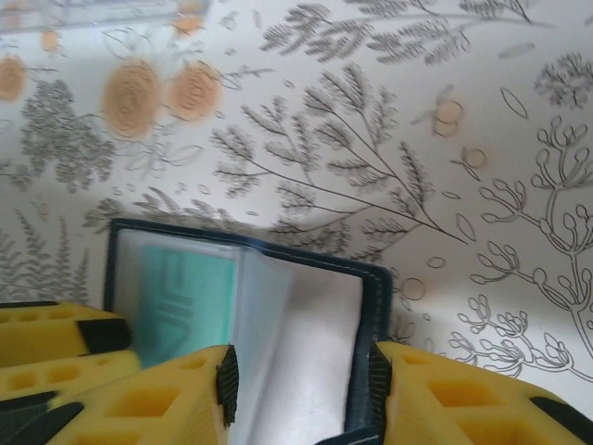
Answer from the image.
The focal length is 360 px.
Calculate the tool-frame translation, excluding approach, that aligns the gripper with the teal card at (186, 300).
5.2 cm to the left, 3.0 cm down.
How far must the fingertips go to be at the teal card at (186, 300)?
8.8 cm.
